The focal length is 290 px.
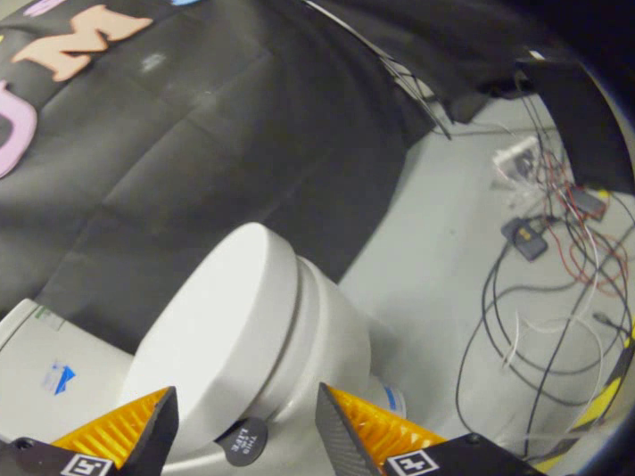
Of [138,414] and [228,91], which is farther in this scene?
[228,91]

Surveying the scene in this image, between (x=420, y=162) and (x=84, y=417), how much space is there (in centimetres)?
127.2

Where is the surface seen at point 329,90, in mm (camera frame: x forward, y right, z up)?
(754, 61, 494)

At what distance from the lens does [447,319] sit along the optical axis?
55.8 cm

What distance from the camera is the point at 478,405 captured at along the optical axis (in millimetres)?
368

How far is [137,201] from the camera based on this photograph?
0.60 m

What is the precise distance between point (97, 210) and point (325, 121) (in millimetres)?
650

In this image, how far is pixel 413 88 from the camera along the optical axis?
3.207 feet

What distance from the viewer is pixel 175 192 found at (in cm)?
63.2

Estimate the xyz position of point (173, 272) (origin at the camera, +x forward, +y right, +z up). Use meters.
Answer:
(0.665, -0.359, -0.093)

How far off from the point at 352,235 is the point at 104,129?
29.45 inches

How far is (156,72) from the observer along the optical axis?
54.7 cm

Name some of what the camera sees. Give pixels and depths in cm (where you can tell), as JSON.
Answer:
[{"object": "white toilet", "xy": [298, 349]}, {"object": "floor", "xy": [432, 242], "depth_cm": 74.6}, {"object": "toilet lid", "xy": [218, 323]}]

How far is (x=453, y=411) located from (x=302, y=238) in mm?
599

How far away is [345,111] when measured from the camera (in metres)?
0.79

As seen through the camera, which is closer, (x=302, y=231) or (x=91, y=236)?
(x=91, y=236)

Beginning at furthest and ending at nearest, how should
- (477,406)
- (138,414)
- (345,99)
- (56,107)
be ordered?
(345,99) → (56,107) → (477,406) → (138,414)

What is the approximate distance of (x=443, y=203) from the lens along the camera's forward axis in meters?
0.82
